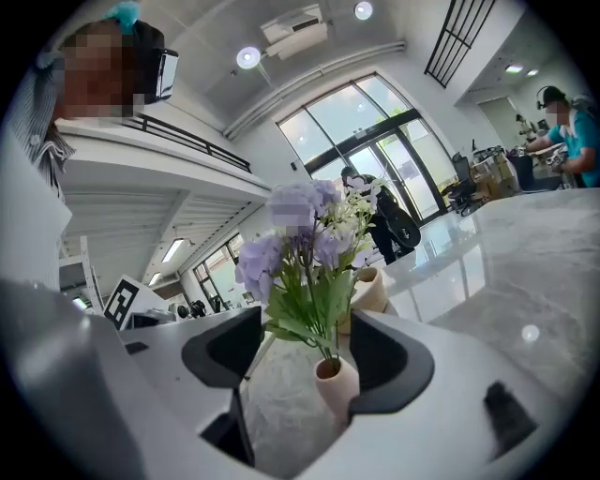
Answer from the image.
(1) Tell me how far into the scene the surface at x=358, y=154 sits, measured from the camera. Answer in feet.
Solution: 10.7
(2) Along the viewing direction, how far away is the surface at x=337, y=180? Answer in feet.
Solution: 11.5
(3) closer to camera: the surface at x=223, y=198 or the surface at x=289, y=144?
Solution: surface at x=223, y=198
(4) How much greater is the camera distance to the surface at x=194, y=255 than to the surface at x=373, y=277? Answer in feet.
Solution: 14.3
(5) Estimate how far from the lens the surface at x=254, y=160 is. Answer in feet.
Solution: 12.2
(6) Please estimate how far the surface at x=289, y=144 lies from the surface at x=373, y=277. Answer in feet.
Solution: 13.4
